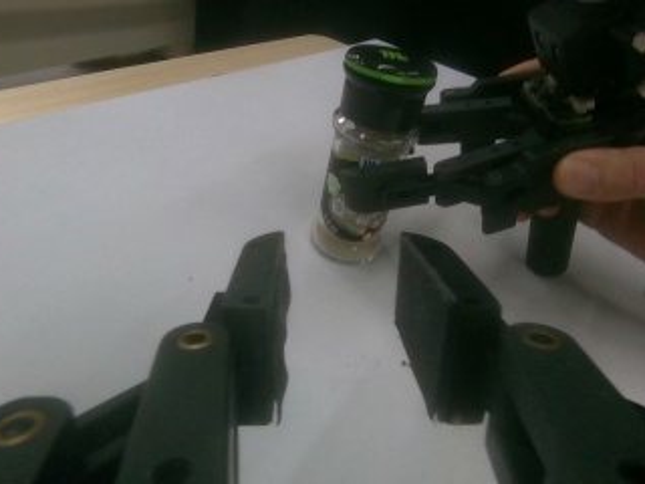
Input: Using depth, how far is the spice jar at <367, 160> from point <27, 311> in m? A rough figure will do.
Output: 0.17 m
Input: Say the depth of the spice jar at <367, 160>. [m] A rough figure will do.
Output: 0.21 m
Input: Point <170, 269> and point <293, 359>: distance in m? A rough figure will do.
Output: 0.08 m
